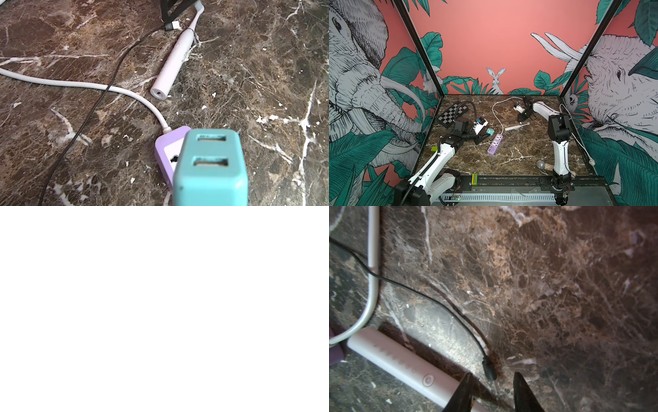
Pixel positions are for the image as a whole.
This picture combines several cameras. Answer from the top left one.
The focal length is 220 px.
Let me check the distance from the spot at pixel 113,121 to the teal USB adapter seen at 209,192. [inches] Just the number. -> 10.2
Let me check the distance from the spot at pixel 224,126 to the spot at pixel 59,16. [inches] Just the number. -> 12.7
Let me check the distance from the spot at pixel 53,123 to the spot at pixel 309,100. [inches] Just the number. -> 15.1
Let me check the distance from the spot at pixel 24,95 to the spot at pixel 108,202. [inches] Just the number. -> 6.9
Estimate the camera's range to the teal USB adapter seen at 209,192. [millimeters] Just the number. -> 71
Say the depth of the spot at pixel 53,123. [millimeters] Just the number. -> 316
